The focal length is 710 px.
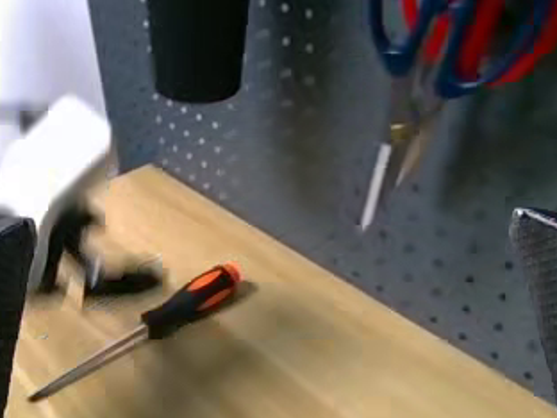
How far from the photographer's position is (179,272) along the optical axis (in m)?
0.589

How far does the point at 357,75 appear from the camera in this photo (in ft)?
1.589

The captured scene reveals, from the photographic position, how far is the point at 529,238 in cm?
10.4

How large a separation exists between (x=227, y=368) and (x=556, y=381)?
16.34 inches

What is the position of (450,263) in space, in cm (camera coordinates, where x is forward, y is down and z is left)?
(50.6, 3.8, -11.8)

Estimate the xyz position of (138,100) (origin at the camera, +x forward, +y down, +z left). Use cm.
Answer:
(74.2, -11.6, 15.1)

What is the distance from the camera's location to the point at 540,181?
414 mm

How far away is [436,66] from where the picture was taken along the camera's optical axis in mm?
390

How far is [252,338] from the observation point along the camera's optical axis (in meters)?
0.520

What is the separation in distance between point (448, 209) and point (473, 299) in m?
0.069

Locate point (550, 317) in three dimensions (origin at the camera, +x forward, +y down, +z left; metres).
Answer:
(0.098, 0.014, -0.036)

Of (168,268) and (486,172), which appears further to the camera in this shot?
(168,268)

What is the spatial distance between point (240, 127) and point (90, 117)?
26.8 centimetres

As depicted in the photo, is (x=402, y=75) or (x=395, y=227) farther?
(x=395, y=227)

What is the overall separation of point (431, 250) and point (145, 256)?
24.4 cm

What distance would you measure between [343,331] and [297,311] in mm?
41

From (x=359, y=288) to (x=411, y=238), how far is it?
79 mm

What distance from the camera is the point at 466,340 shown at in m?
0.517

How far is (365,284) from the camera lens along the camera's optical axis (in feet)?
1.894

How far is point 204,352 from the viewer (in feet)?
1.670
